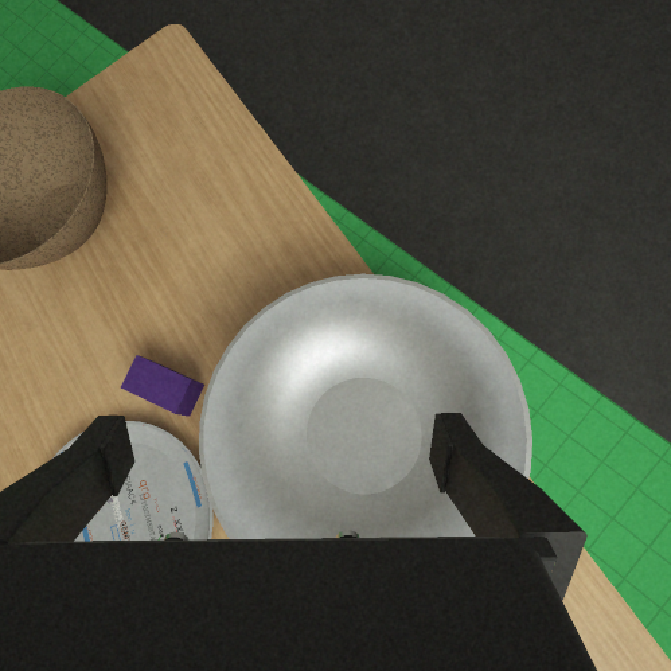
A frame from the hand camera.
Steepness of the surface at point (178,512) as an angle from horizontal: 0°
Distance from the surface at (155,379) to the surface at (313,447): 12 cm
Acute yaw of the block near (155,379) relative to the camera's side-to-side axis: 24°
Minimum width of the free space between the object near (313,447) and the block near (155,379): 4 cm
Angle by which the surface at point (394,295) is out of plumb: 24°
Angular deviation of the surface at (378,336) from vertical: 52°
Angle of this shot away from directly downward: 16°
